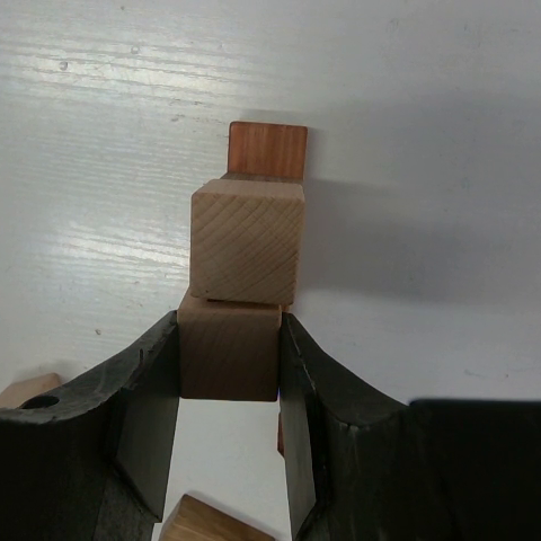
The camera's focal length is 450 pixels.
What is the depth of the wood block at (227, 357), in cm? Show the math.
Real span: about 2.9 cm
Edges: (225, 399), (230, 303)
Span in pixels = sqrt((230 - 225)^2 + (399 - 303)^2) = 96 px
Depth = focal length * real span / span in pixels = 450 * 2.9 / 96 = 13.6 cm
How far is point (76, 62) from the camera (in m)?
0.18
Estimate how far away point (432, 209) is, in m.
0.18
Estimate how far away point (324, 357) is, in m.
0.10
